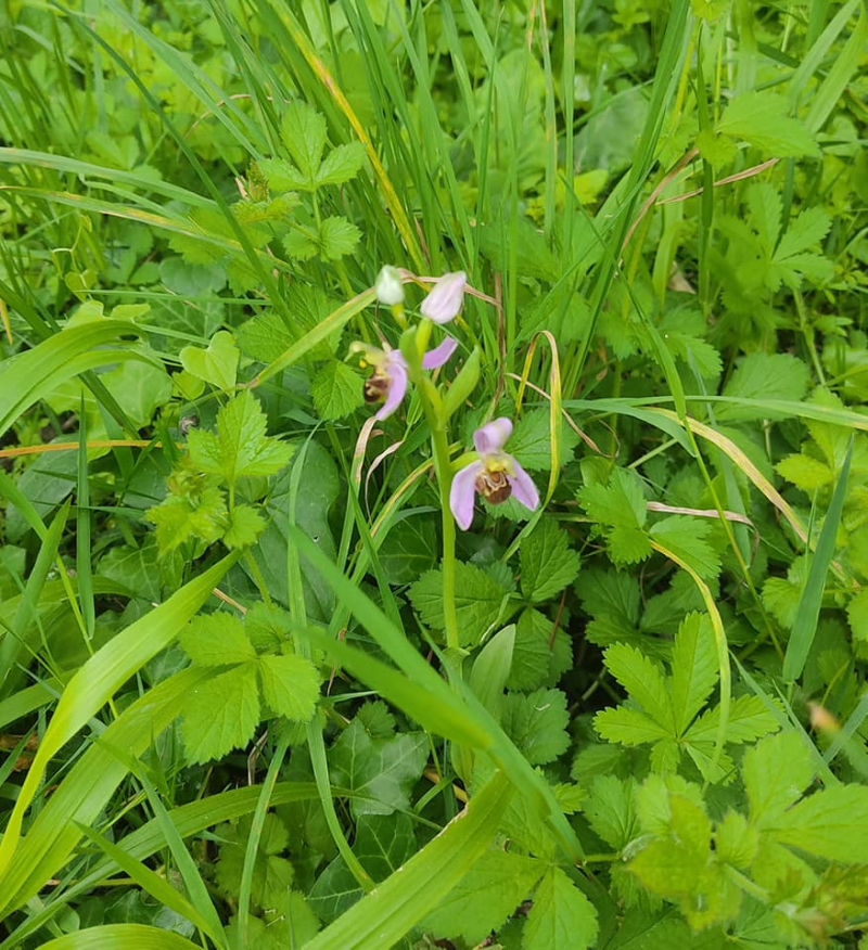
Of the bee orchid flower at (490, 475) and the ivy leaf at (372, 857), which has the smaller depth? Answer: The bee orchid flower.
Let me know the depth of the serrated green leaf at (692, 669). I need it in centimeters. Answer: 32.5 centimeters.
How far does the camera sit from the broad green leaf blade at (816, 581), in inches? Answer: 12.6 inches.
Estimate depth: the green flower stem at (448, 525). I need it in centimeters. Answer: 30.6 centimeters.
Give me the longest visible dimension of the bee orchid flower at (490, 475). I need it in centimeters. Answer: 2.8 centimeters.
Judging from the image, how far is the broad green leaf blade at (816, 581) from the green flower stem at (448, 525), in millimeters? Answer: 101 millimeters.
